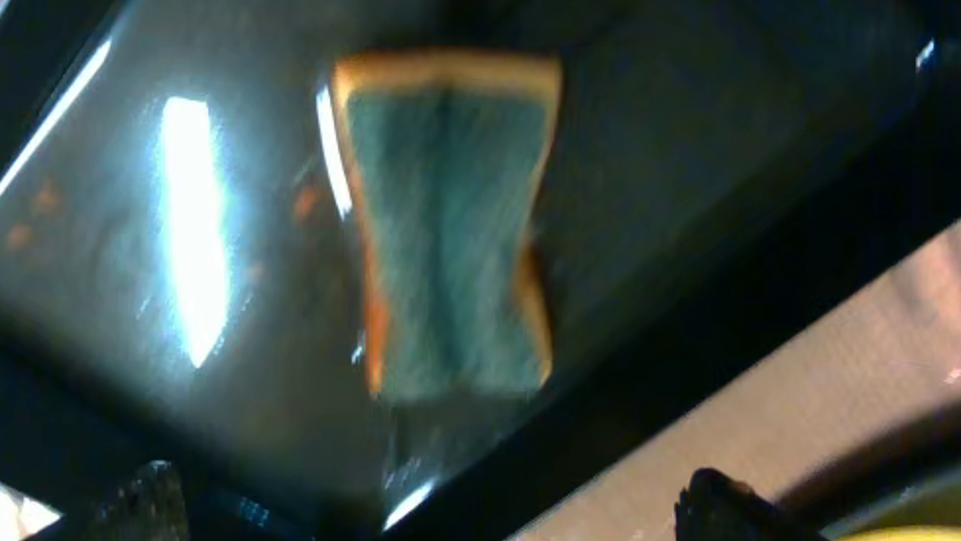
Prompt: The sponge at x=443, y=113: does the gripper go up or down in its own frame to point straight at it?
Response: up

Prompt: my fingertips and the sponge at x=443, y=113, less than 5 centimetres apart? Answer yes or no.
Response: no

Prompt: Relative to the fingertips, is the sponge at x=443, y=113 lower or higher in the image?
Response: higher

